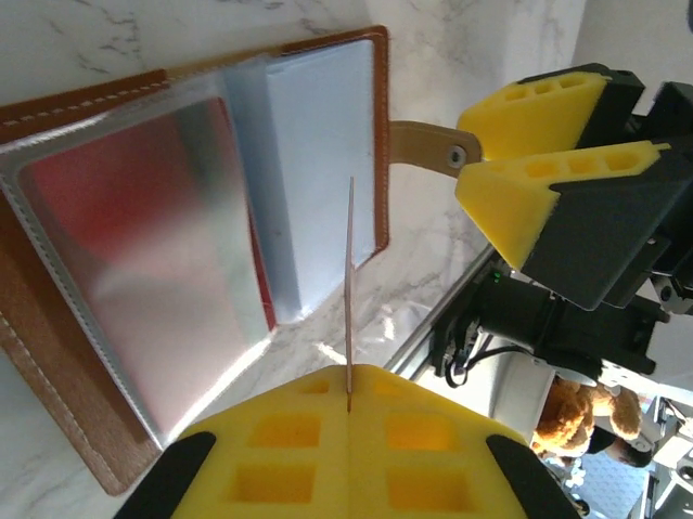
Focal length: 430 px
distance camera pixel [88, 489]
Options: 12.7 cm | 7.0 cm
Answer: 12.7 cm
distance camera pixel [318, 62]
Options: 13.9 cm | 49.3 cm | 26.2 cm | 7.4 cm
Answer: 13.9 cm
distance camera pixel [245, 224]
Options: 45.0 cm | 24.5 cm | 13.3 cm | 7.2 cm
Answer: 13.3 cm
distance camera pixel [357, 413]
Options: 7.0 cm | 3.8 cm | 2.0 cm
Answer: 7.0 cm
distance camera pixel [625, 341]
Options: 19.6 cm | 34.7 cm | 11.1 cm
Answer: 34.7 cm
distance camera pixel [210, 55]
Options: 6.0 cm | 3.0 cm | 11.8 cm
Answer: 11.8 cm
